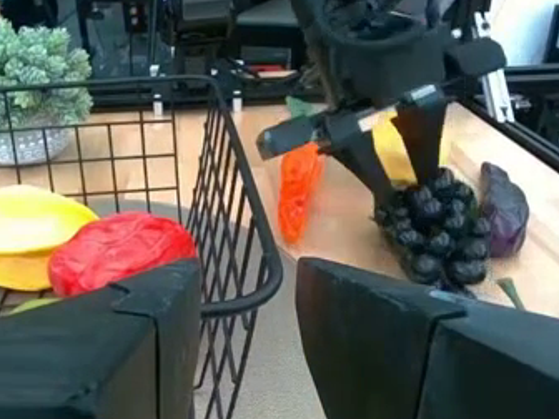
What's the range from the camera to the surface at (10, 82)? (in inches) Return JSON.
Answer:
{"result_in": 19}
Looking at this photo, what's the depth of the surface at (488, 203)? (in inches) Return JSON.
Answer:
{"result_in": 18}
What's the camera depth reading for the surface at (267, 320)? (in inches) Return JSON.
Answer:
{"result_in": 15}
Work out how far the surface at (37, 122) is from the camera's viewpoint. (in inches) Return JSON.
Answer:
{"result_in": 20}
